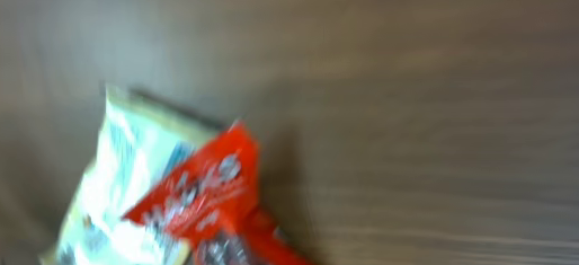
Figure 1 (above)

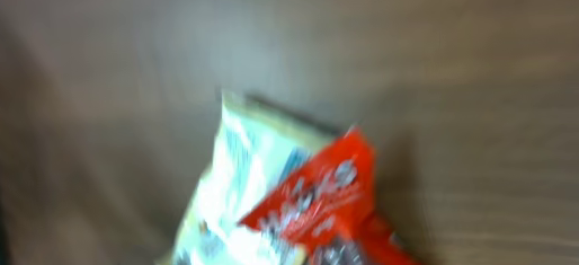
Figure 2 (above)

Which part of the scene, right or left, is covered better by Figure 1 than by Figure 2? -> right
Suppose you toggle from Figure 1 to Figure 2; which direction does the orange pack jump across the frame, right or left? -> right
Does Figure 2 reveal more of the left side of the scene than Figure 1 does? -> yes
